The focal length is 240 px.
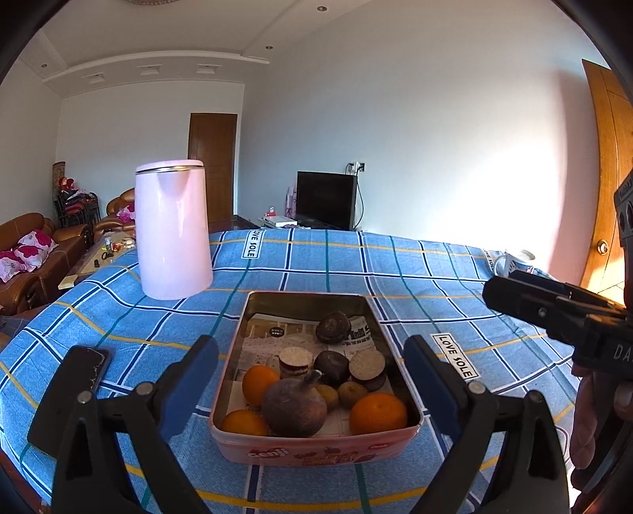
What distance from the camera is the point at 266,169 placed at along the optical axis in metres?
3.144

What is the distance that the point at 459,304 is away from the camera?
0.385 metres

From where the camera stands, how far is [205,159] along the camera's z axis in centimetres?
369.6

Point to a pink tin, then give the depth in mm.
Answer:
(317, 449), 125 mm

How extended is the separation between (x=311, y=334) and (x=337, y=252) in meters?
0.246

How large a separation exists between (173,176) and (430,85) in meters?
1.644

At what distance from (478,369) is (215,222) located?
458.3 centimetres

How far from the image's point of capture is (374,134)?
5.153 ft

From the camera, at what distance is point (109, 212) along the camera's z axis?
8.611 ft

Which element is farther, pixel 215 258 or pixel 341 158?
pixel 341 158

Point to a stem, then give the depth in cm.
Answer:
[312,377], 15.6 cm

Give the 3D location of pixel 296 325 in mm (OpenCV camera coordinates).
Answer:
(-18, 71, 310)

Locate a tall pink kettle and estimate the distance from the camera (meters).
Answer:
(172,229), 0.315 meters

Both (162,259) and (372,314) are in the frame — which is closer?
(372,314)

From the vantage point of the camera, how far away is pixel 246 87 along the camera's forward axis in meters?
3.391

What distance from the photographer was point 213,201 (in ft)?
13.374

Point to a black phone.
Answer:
[71,392]

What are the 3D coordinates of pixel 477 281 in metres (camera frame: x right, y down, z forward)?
(0.412, 0.027, 0.490)

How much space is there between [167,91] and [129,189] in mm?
1804

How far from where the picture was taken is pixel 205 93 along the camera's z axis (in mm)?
3113

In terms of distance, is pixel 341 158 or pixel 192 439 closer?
pixel 192 439
